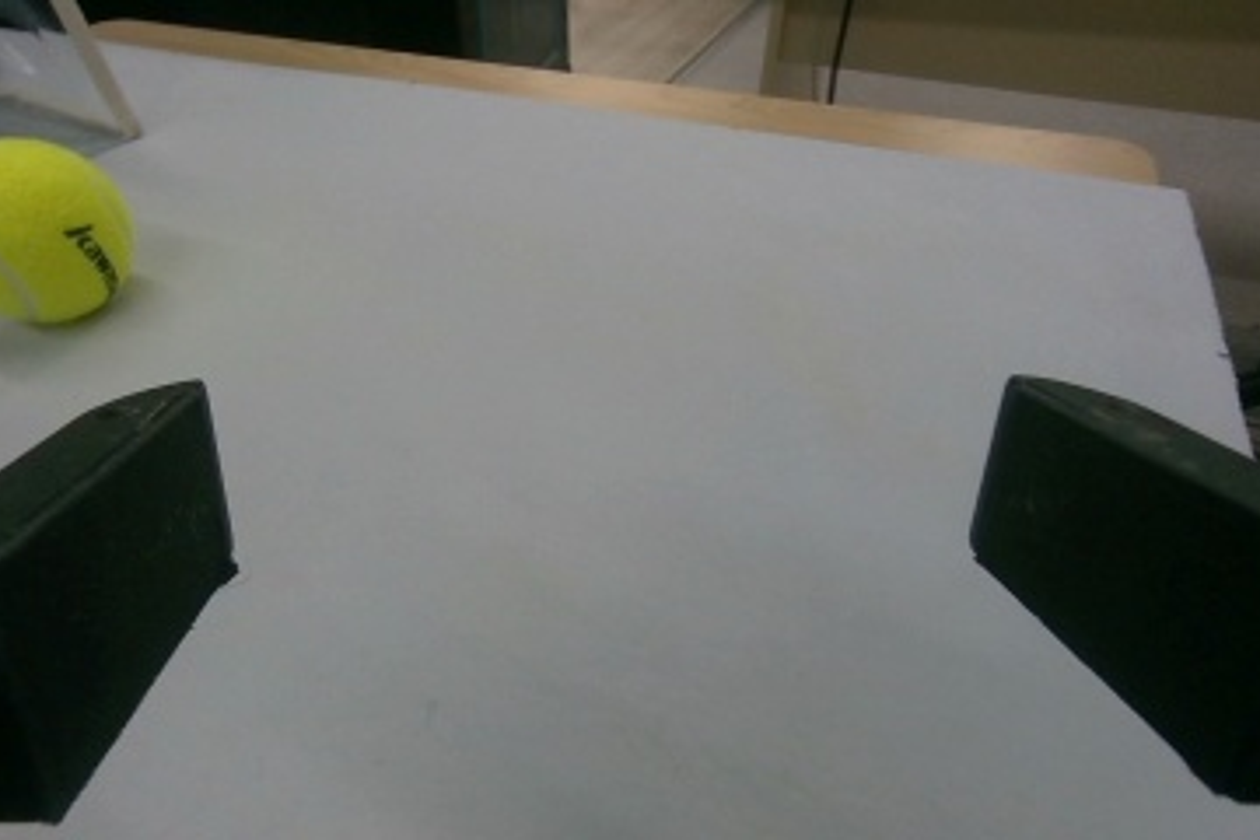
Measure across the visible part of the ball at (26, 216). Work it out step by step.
Real span ~ 6.5 cm
Endpoints: (26, 138), (26, 320)
Span in the image = 320 - 138 = 182 px
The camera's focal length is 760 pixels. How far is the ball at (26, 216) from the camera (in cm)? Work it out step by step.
Depth = focal length * real span / span in the image = 760 * 6.5 / 182 = 27.1 cm
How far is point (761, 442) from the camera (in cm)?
23.1
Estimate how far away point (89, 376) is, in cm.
27.3
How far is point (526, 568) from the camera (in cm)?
20.2
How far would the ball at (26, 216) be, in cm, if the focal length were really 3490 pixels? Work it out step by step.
Depth = focal length * real span / span in the image = 3490 * 6.5 / 182 = 124.6 cm
